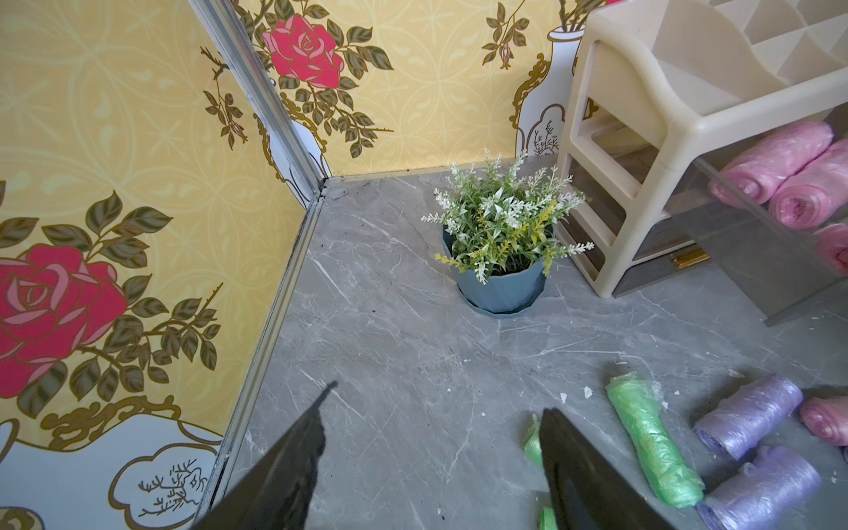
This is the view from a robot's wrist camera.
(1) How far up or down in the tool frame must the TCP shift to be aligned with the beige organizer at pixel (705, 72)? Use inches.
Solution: Up 4.2 inches
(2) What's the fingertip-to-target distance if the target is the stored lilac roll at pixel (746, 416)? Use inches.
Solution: 15.2 inches
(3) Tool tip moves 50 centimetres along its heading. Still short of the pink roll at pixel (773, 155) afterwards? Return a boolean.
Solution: False
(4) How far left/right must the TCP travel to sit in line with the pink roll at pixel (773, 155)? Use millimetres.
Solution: Right 293 millimetres
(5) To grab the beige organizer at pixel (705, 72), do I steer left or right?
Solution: Right
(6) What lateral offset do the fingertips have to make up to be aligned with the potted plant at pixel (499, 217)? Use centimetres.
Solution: Right 7.2 centimetres
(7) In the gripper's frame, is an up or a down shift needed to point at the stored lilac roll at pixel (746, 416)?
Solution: Down
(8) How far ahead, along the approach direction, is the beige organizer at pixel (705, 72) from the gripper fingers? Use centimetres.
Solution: 26.1 centimetres
